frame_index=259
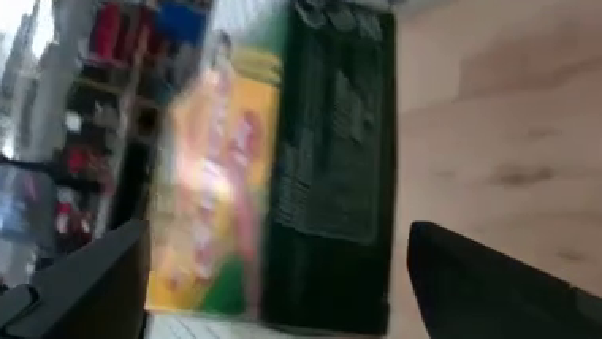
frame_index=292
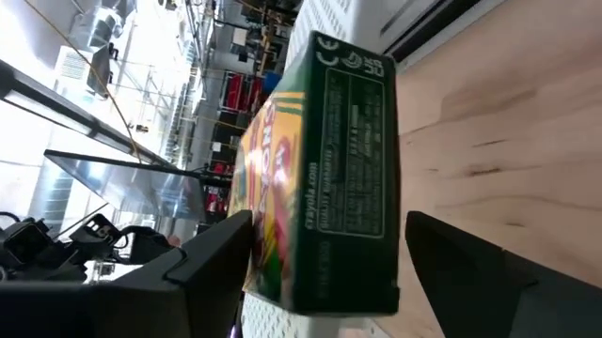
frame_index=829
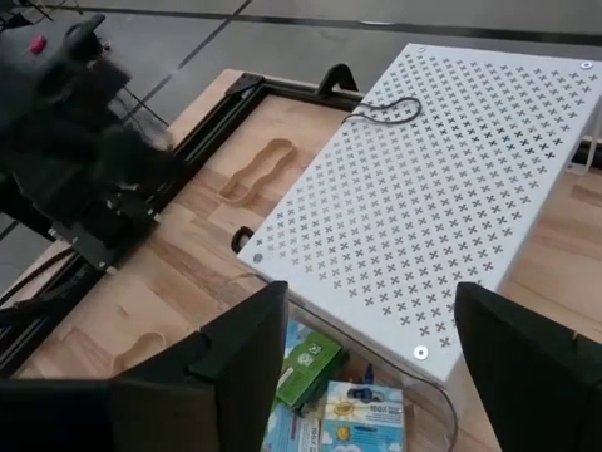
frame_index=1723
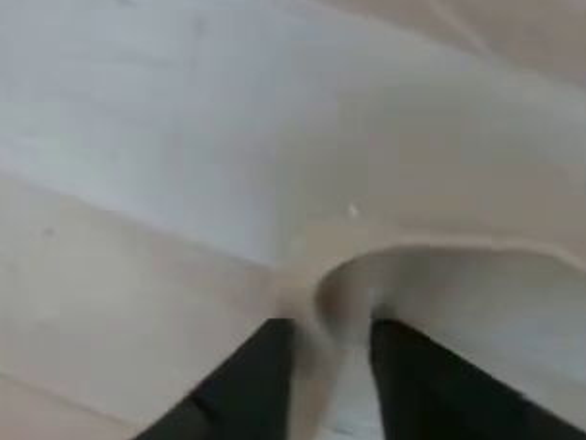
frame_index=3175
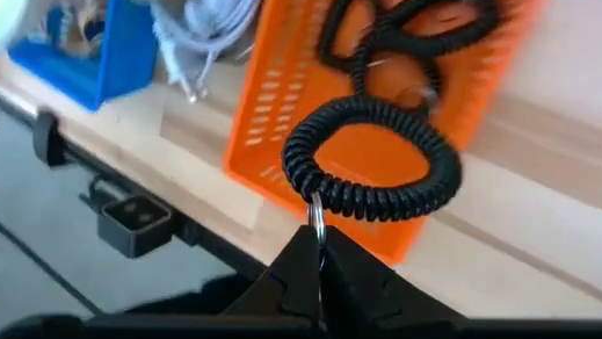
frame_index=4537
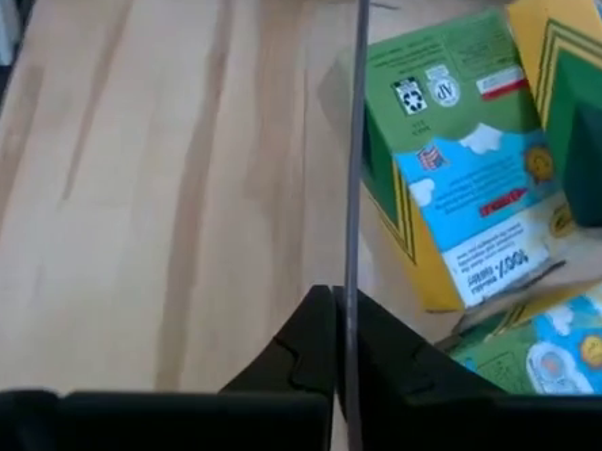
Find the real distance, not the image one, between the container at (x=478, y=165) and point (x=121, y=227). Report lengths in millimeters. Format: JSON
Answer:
{"result_mm": 202}
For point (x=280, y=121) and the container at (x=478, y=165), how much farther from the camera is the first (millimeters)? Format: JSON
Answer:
{"result_mm": 129}
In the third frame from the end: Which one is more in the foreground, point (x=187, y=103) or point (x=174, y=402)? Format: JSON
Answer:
{"result": "point (x=187, y=103)"}
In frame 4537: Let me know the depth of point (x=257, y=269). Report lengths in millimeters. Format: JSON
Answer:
{"result_mm": 255}
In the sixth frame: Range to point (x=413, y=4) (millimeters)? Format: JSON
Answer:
{"result_mm": 323}
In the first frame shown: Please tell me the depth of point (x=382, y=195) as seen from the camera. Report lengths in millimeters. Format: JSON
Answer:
{"result_mm": 102}
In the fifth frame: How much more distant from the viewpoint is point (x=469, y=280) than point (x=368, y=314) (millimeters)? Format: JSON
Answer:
{"result_mm": 172}
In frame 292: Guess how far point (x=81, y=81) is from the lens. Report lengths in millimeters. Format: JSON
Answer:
{"result_mm": 3177}
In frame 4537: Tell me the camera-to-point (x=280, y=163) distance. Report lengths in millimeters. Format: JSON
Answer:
{"result_mm": 279}
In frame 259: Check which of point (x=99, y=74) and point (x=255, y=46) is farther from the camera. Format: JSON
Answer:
{"result": "point (x=99, y=74)"}
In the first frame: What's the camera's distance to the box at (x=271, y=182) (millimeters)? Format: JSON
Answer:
{"result_mm": 94}
